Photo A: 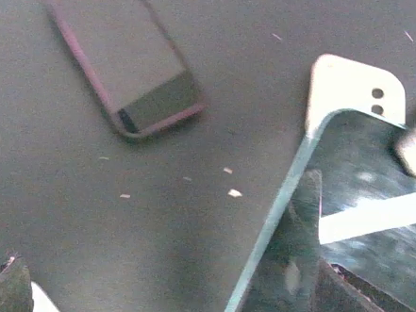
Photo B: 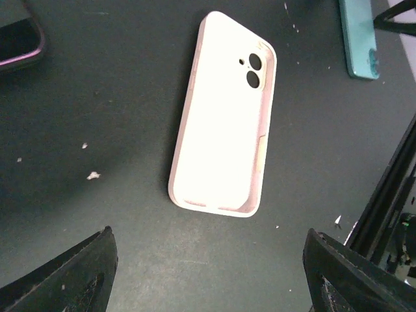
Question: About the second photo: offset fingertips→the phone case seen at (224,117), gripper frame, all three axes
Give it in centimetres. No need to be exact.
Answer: 1 cm to the right, 1 cm up, 12 cm forward

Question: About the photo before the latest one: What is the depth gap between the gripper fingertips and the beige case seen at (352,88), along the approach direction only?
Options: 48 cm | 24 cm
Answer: 24 cm

